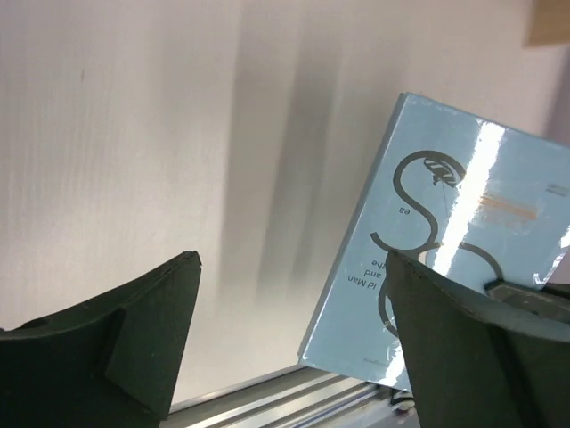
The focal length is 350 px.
Do we move right or left to line up with the bright blue book? Answer: right
What is the depth gap between the gripper fingertips and the bright blue book, along the approach direction only in centimeters? Leave out the unit. Answer: 8.5
